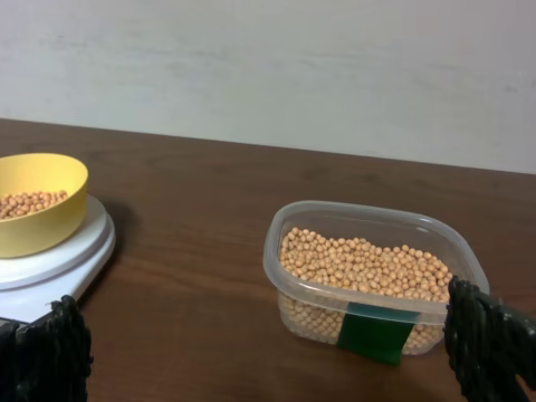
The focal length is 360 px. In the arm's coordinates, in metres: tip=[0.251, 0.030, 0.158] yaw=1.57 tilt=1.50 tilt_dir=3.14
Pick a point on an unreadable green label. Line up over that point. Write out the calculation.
Unreadable green label: at (376, 333)
Where the gripper would land: below the picture
Error right in the picture ≈ 0.092 m
Error up in the picture ≈ 0.111 m
Picture right, in the arm's axes = (cos(yaw), sin(yaw)) = (cos(1.57), sin(1.57)) = (0.001, 1.000)
Picture up, in the arm's axes = (-sin(yaw), cos(yaw)) = (-1.000, 0.001)
Move = error right · picture right + error up · picture up = 0.092 · (0.001, 1.000) + 0.111 · (-1.000, 0.001) = (-0.111, 0.092) m
Goal = tip + move = (0.251, 0.030) + (-0.111, 0.092) = (0.140, 0.122) m
Distance to move = √((-0.111)² + 0.092²) = 0.144 m
Already lined up (within 0.02 m)? 0.144 ≥ 0.02, so no
